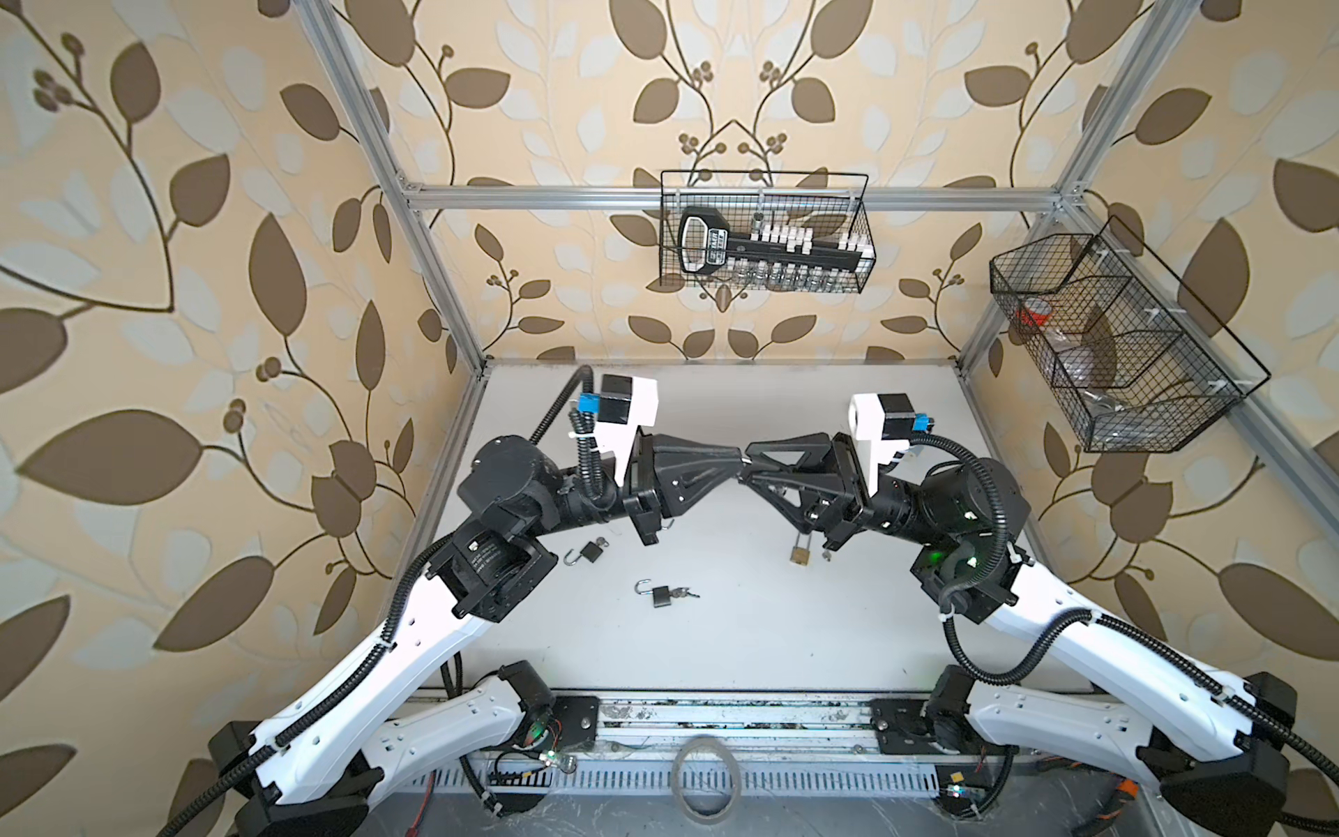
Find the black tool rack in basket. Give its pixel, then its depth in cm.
(706, 246), 86.6 cm
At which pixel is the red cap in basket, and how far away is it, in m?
(1035, 312), 0.890 m
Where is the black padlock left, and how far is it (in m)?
(592, 550), 0.934 m
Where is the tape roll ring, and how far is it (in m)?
(716, 744), 0.752 m
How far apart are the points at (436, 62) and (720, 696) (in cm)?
106.9
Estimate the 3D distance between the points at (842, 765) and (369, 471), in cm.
88.1
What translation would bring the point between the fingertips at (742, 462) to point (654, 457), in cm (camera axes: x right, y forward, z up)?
-8.0, -1.8, 0.5
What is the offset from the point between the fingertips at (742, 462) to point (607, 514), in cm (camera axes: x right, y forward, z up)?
-12.2, -1.1, -4.6
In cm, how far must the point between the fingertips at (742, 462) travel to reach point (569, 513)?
16.3
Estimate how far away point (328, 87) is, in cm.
78.7
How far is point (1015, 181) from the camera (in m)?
0.93
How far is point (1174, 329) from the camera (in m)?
0.69
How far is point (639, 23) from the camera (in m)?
0.75
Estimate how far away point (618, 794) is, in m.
0.70
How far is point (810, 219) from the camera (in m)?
0.97
